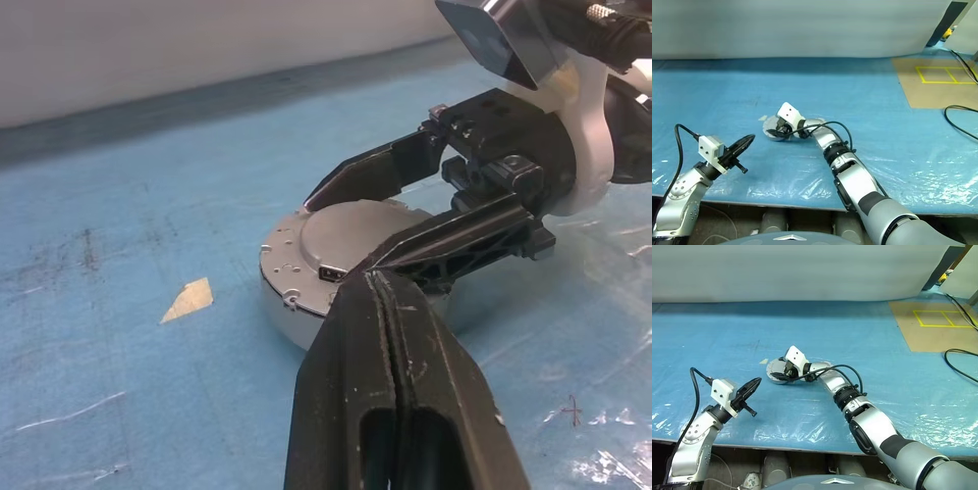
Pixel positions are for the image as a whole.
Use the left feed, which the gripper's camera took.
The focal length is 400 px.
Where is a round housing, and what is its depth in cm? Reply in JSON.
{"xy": [307, 296], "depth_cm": 16.2}
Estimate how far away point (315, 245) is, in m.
0.177
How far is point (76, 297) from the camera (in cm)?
23.2
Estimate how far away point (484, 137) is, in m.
0.152
